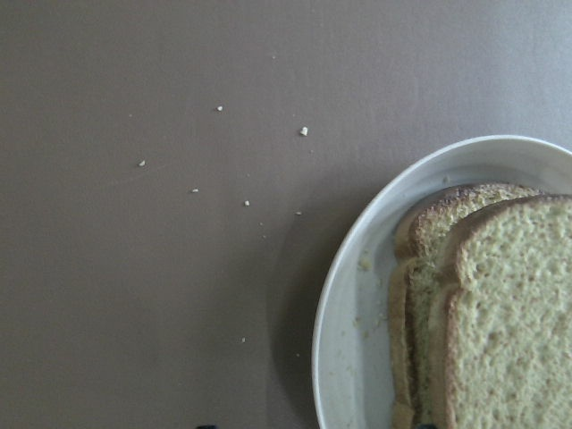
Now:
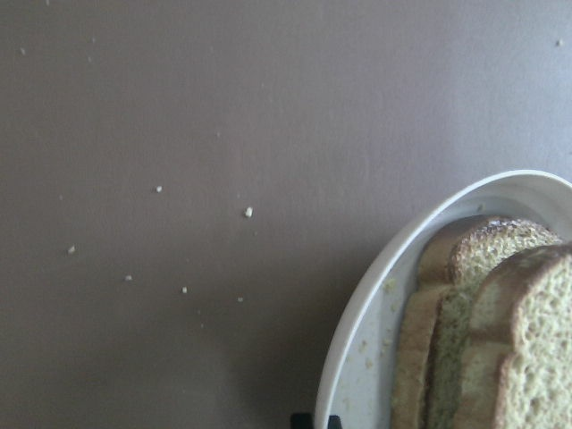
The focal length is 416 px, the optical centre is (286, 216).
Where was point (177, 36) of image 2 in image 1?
out of view
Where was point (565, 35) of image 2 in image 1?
out of view
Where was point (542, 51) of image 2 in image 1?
out of view
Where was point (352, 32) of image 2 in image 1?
out of view
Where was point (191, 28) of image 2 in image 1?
out of view
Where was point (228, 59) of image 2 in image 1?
out of view
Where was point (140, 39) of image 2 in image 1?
out of view
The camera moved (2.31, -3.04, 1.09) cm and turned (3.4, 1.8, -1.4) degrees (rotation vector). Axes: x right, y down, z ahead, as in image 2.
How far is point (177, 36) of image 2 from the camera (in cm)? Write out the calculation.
Match in image 1: out of view, so can't triangulate
Depth by eye ≈ 18.7 cm
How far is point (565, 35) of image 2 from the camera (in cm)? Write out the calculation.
Match in image 1: out of view, so can't triangulate
Depth by eye ≈ 26.4 cm
